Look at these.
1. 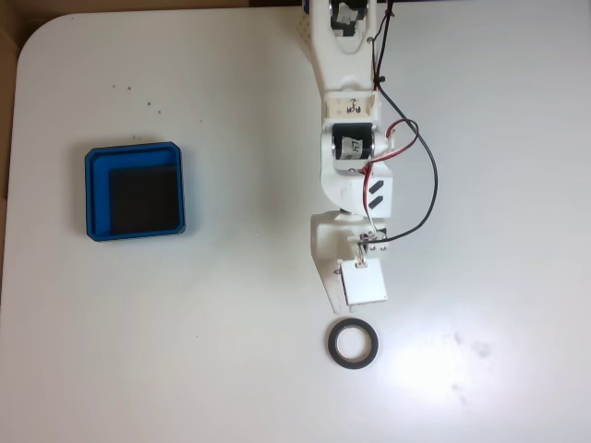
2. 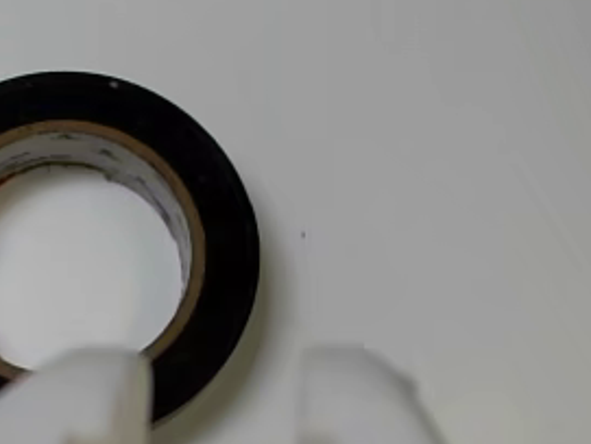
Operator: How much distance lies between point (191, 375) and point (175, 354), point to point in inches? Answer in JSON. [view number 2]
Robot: {"value_in": 0.4}
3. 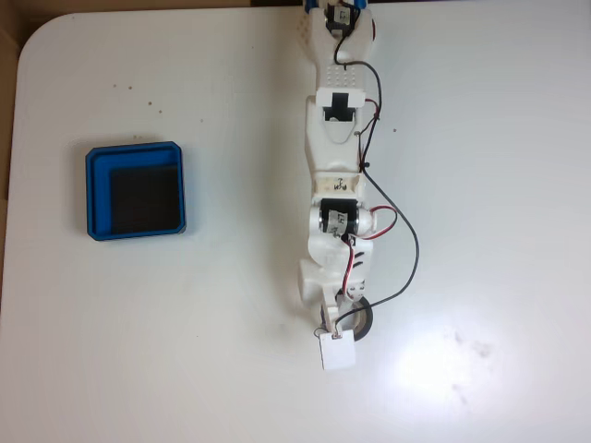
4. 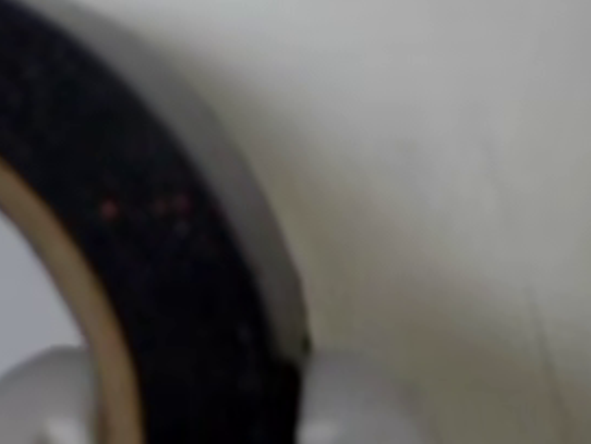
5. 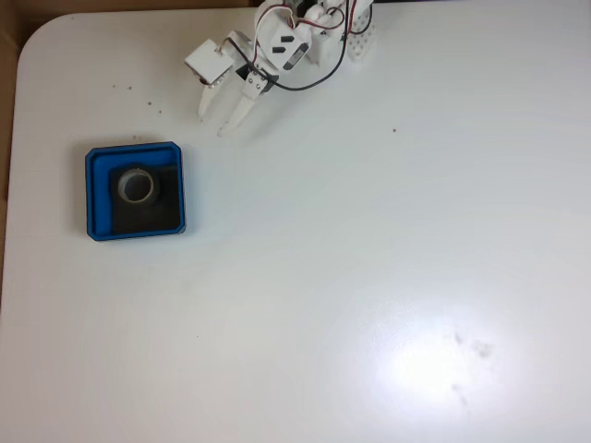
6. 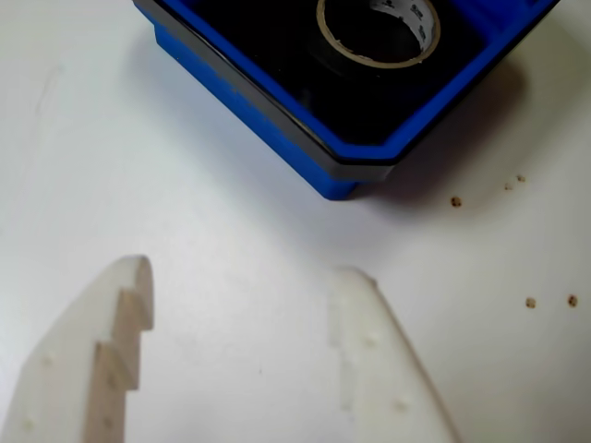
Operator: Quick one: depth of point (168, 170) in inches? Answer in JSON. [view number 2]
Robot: {"value_in": 8.0}
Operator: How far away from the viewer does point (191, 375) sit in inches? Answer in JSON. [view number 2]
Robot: {"value_in": 7.6}
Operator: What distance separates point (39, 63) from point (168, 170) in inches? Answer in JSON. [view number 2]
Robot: {"value_in": 3.1}
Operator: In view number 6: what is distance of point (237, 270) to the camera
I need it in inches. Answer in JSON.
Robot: {"value_in": 7.4}
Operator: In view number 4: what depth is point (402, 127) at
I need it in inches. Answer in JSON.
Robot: {"value_in": 5.6}
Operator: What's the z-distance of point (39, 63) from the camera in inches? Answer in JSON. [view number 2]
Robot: {"value_in": 8.6}
